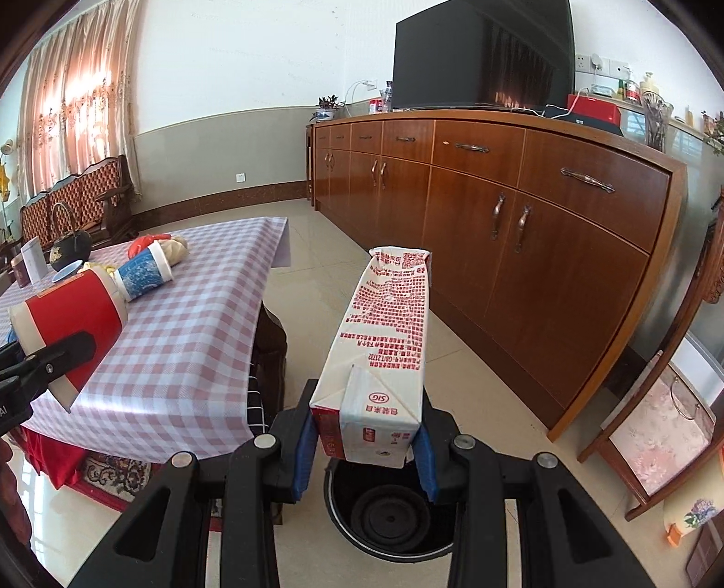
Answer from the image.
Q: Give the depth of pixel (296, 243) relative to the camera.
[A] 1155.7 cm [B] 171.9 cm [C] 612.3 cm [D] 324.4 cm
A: B
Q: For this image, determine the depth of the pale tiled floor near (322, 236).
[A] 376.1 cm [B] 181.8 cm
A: B
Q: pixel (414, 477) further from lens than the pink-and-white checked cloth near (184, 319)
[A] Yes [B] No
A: A
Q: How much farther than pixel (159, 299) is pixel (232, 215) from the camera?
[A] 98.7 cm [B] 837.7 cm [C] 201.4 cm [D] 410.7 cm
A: C
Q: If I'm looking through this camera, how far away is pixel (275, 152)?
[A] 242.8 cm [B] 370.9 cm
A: A
